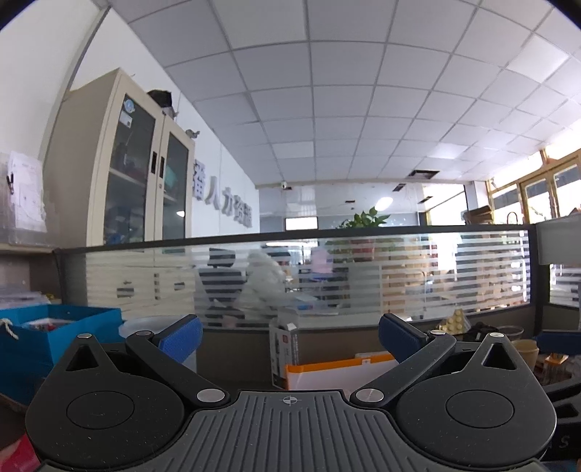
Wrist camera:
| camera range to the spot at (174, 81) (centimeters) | 186.8 |
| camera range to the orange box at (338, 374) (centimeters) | 42.7 |
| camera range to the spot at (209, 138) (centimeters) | 278.9 |
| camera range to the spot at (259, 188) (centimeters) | 500.7 |
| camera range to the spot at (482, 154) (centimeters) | 337.5 |
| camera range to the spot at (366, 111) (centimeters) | 260.1 |
